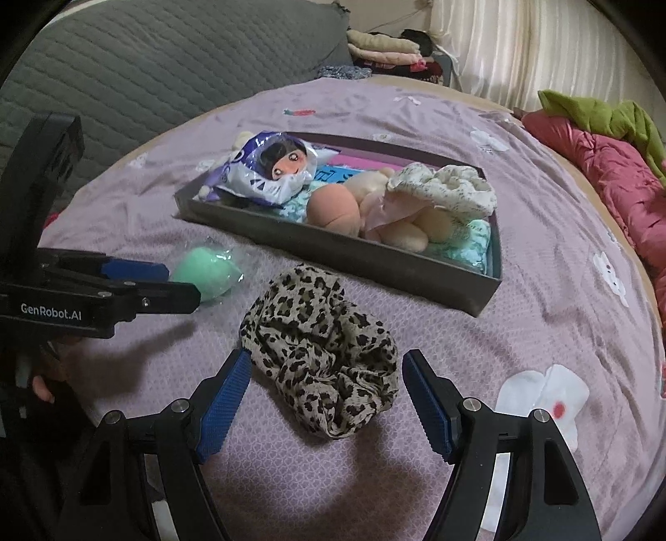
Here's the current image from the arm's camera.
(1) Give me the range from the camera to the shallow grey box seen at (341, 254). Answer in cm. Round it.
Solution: The camera is 18 centimetres from the shallow grey box seen at (341, 254).
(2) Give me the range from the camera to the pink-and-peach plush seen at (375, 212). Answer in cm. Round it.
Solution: The camera is 17 centimetres from the pink-and-peach plush seen at (375, 212).
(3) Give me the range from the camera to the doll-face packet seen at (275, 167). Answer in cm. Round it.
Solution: The camera is 20 centimetres from the doll-face packet seen at (275, 167).
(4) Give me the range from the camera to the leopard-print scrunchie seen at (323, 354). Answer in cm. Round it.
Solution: The camera is 14 centimetres from the leopard-print scrunchie seen at (323, 354).
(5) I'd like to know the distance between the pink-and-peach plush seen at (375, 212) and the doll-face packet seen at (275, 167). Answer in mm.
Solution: ~99 millimetres
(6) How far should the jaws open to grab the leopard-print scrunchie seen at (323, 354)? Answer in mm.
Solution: It measures about 62 millimetres.
